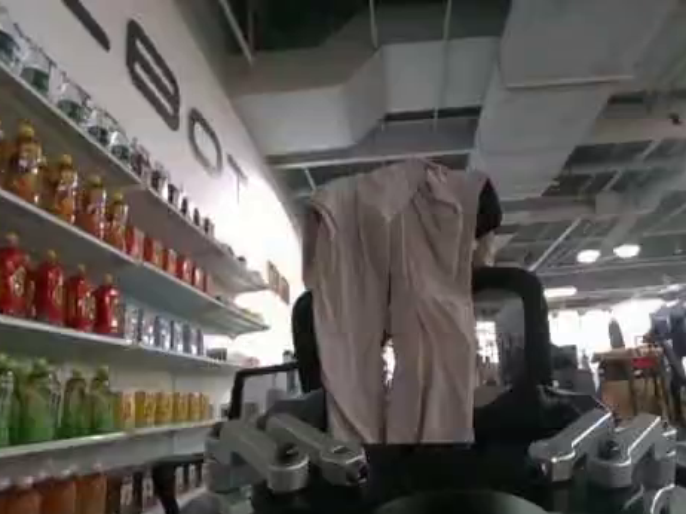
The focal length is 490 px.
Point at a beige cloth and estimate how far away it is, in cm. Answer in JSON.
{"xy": [394, 299], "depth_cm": 79.7}
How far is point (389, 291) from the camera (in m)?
0.809
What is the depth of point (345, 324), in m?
0.779
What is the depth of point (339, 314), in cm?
78.0
